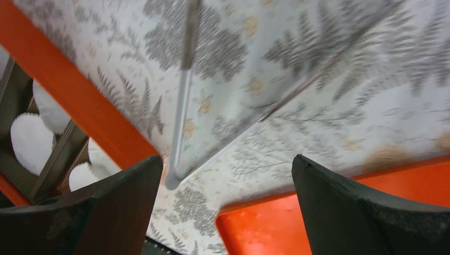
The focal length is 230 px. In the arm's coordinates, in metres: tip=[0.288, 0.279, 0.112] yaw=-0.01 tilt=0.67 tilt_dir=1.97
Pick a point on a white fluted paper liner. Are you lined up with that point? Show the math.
White fluted paper liner: at (32, 135)
Spot straight below the gripper: (257, 121)
Gap right in the image ≈ -0.339 m
Gap up in the image ≈ -0.040 m
Image right, in the arm's axes = (cos(yaw), sin(yaw)) = (cos(-0.01), sin(-0.01)) = (1.000, -0.010)
Image up, in the arm's axes = (-sin(yaw), cos(yaw)) = (0.010, 1.000)
Move = gap right × image right + gap up × image up = -0.339 × (1.000, -0.010) + (-0.040) × (0.010, 1.000) = (-0.339, -0.037) m
Goal = tip + move = (0.288, 0.279) + (-0.339, -0.037) = (-0.051, 0.242) m
Distance to move = √((-0.339)² + (-0.037)²) = 0.341 m
Lined up (within 0.02 m)? 0.341 ≥ 0.02, so no
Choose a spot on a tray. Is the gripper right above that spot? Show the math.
Tray: at (260, 224)
Spot straight below the gripper: (257, 121)
Gap right in the image ≈ 0.007 m
Gap up in the image ≈ -0.131 m
Image right, in the arm's axes = (cos(yaw), sin(yaw)) = (cos(-0.01), sin(-0.01)) = (1.000, -0.010)
Image up, in the arm's axes = (-sin(yaw), cos(yaw)) = (0.010, 1.000)
Move = gap right × image right + gap up × image up = 0.007 × (1.000, -0.010) + (-0.131) × (0.010, 1.000) = (0.006, -0.131) m
Goal = tip + move = (0.288, 0.279) + (0.006, -0.131) = (0.294, 0.148) m
Distance to move = √(0.006² + (-0.131)²) = 0.131 m
Lined up (within 0.02 m)? 0.131 ≥ 0.02, so no
